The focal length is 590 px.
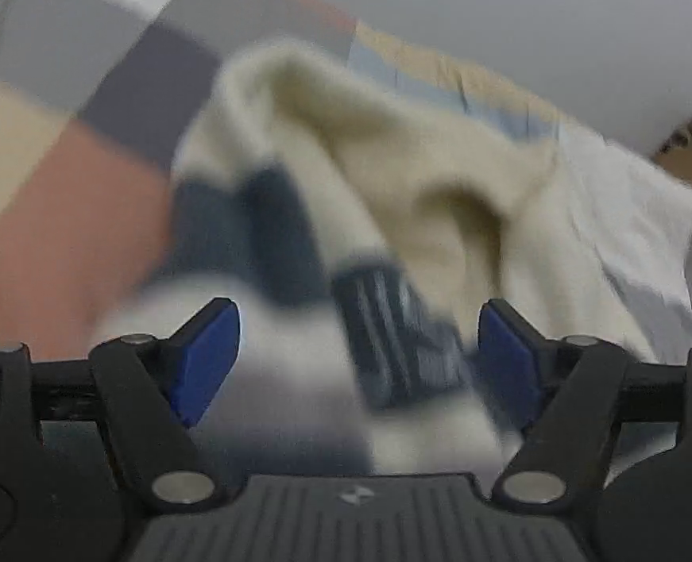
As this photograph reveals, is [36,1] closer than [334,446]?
No

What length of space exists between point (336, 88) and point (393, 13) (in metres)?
0.798

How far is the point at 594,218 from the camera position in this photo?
0.557 m

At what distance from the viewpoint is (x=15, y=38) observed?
0.377 m

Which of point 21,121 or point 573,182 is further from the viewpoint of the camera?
point 573,182

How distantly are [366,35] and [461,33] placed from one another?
525 millimetres

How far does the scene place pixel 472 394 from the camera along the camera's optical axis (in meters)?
0.291

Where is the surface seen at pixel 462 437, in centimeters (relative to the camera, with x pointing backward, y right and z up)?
(-27.4, 5.5, -7.6)

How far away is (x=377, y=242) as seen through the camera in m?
0.333

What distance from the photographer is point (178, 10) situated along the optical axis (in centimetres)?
50.0

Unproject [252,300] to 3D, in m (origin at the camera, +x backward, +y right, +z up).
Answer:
(-0.267, -0.042, -0.009)

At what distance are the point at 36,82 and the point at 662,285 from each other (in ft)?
1.969

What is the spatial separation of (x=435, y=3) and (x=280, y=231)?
3.025ft

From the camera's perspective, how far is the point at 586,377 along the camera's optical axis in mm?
91

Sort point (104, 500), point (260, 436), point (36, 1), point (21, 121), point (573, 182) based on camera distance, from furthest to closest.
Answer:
point (573, 182) → point (36, 1) → point (21, 121) → point (260, 436) → point (104, 500)

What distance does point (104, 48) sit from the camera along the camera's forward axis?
420mm

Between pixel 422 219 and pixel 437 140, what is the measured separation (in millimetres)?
55

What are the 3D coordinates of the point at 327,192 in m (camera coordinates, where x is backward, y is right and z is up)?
(-0.351, -0.011, 0.052)

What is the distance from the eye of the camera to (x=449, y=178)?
405 mm

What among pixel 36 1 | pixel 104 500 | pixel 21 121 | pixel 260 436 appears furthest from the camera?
pixel 36 1

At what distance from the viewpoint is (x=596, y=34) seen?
1054 mm

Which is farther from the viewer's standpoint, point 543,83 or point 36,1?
point 543,83

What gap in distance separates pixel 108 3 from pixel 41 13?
0.069m
